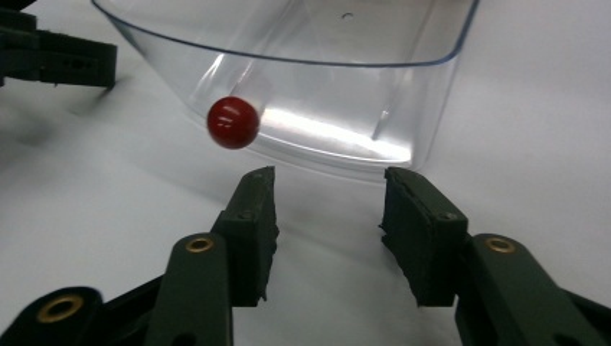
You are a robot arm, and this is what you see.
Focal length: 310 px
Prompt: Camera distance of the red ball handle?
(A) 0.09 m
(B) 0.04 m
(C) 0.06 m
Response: A

